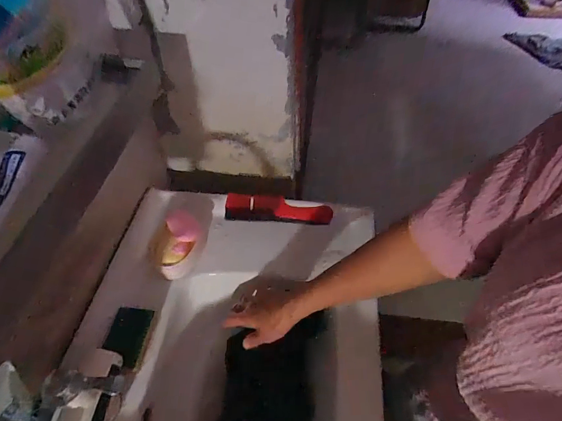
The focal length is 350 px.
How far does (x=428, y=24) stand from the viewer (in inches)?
91.20

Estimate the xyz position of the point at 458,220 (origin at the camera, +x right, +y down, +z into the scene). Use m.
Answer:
(0.178, 0.010, 0.357)

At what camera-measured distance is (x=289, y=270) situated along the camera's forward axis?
2.154 feet

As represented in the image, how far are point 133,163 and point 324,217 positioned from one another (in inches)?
16.76

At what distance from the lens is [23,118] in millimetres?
334

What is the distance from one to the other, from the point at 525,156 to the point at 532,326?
13.9 cm

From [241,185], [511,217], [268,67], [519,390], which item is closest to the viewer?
[519,390]

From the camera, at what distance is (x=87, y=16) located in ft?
1.75

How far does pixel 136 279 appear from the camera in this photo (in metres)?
0.65

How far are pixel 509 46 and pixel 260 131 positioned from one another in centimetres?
228.4

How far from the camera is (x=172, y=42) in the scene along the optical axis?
0.57m

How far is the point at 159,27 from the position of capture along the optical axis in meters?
0.56

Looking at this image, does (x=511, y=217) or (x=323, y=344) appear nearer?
(x=511, y=217)

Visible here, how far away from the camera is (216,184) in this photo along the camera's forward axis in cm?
82.7

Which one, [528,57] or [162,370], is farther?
[528,57]

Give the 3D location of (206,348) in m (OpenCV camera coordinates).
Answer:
(-0.135, 0.249, 0.640)

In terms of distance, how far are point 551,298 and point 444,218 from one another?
0.14 metres

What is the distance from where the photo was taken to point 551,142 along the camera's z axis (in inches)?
10.97

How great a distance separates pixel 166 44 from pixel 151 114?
147 millimetres

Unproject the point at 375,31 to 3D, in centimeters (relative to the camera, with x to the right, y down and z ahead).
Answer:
(55.1, -104.2, 206.8)

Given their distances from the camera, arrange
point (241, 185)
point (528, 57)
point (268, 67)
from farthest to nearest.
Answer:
point (528, 57) → point (241, 185) → point (268, 67)

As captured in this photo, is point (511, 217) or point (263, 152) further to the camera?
point (263, 152)

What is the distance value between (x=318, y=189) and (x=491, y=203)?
5.623ft
